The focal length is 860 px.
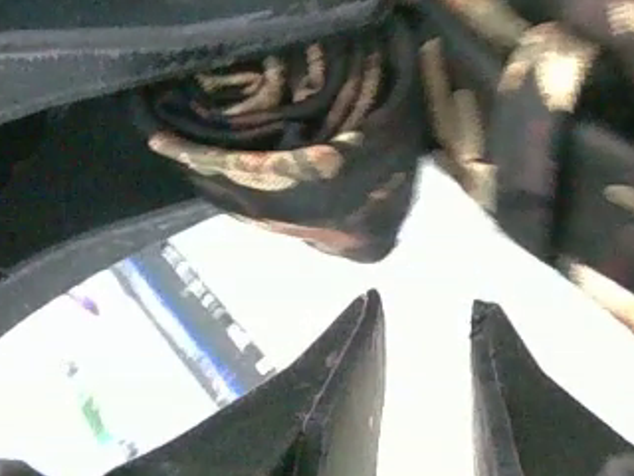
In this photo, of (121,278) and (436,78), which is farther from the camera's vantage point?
(121,278)

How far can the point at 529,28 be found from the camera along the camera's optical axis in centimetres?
14.7

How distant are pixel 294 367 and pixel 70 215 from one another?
0.107 metres

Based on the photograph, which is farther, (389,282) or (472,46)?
(389,282)

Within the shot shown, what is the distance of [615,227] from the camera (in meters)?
0.142

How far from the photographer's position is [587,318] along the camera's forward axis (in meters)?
0.181

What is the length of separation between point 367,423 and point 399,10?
9.1 centimetres

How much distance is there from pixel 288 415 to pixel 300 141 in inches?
3.02

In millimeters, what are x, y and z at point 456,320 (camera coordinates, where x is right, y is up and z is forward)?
(38, -22, 232)

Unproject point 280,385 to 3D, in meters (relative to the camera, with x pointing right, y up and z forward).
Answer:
(-0.004, -0.017, 0.104)

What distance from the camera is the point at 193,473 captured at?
0.246 feet

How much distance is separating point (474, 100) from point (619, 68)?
38mm

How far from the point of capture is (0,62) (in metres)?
0.152

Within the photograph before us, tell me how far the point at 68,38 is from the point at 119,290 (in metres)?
0.409

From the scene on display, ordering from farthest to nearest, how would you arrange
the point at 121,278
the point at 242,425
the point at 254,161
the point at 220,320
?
the point at 121,278
the point at 220,320
the point at 254,161
the point at 242,425

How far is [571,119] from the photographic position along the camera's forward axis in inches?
5.38

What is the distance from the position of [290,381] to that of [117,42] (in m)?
0.081

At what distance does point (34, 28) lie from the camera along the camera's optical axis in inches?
6.52

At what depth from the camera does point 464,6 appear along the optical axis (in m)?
0.161

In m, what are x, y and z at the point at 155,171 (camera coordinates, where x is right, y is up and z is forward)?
(-0.036, 0.015, 0.204)

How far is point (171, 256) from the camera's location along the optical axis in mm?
441

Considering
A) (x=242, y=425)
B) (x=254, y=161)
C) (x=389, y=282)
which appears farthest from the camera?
(x=389, y=282)
